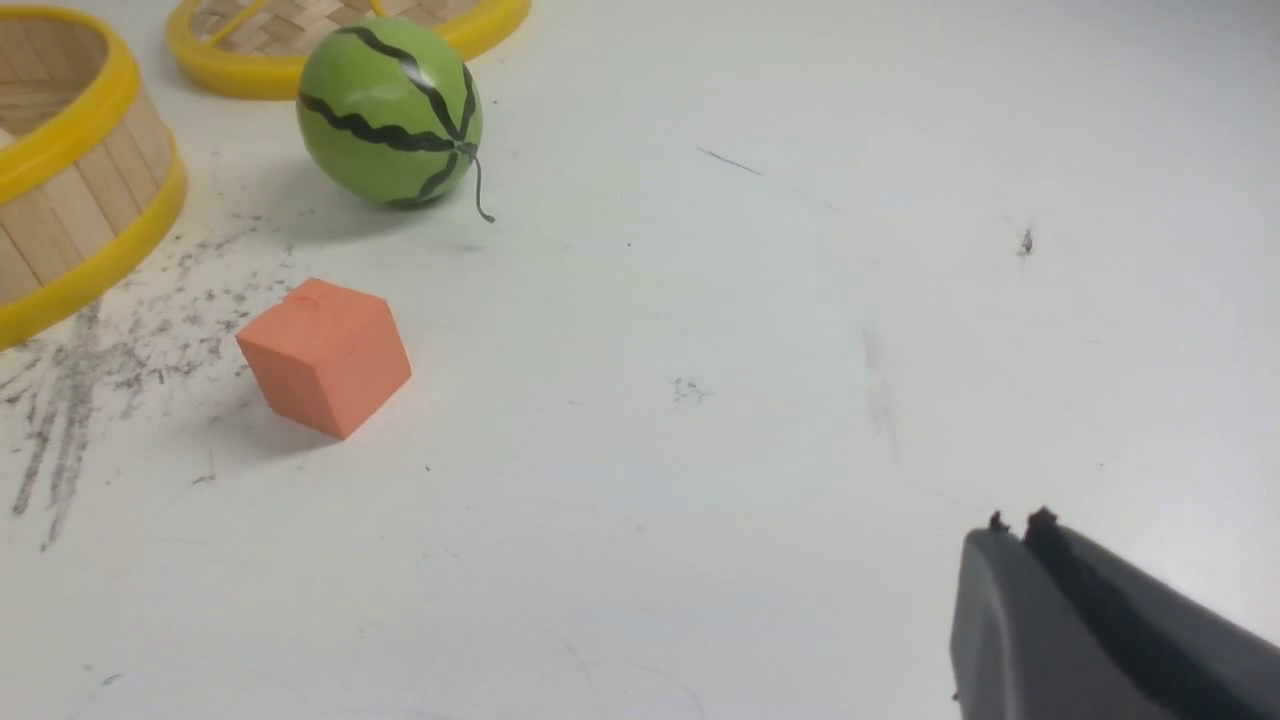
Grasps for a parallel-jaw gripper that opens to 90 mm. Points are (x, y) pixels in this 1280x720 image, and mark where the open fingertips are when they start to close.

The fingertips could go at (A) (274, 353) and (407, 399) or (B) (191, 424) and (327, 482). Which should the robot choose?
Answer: A

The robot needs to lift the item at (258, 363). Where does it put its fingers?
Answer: [[225, 413], [443, 337]]

